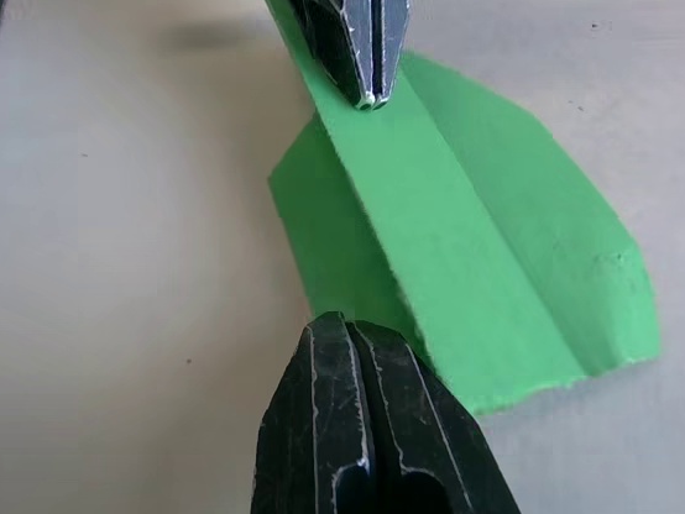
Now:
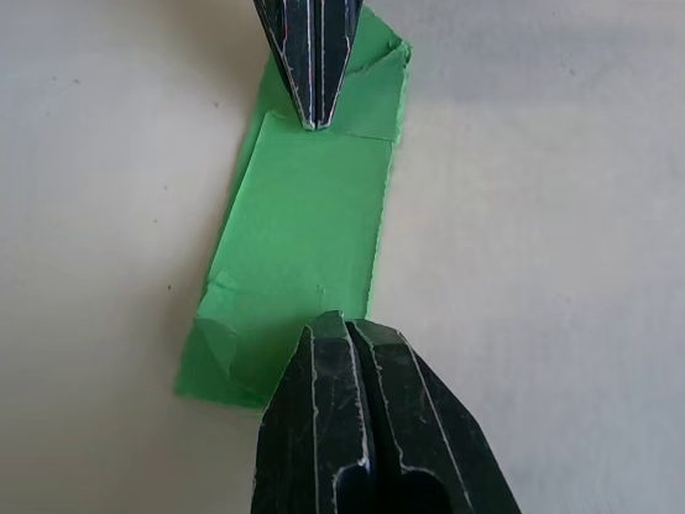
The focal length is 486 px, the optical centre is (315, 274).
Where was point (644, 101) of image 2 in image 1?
[656, 133]
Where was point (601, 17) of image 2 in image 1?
[604, 53]
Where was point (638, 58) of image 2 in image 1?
[645, 91]
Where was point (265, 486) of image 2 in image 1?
on the gripper
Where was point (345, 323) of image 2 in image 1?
on the gripper
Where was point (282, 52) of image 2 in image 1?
moved
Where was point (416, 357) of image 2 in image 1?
on the gripper
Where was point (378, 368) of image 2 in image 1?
on the gripper
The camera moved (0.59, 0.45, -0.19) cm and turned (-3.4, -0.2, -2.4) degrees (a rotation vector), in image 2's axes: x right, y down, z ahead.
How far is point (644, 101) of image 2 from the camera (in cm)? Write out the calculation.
Same point in image 1: (656, 133)
Lens distortion: small
With the camera's turn undone = (656, 133) rotated by (3.4, 0.2, 2.4) degrees = (671, 116)
Parallax in x = 671 - 644 = 27 px
Pixels from centre = 671 - 315 = 356 px
Depth = (focal length × move right - pixels from centre × move ahead) / parallax = (486 × 0.59 - 356 × (-0.19)) / 27 = (286.74 - (-67.64)) / 27 = 354.38 / 27 = 13.1 cm
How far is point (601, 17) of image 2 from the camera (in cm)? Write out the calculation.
Same point in image 1: (604, 53)
Lens distortion: small
With the camera's turn undone = (604, 53) rotated by (3.4, 0.2, 2.4) degrees = (625, 30)
Parallax in x = 625 - 601 = 24 px
Pixels from centre = 625 - 315 = 310 px
Depth = (focal length × move right - pixels from centre × move ahead) / parallax = (486 × 0.59 - 310 × (-0.19)) / 24 = (286.74 - (-58.9)) / 24 = 345.64 / 24 = 14.4 cm
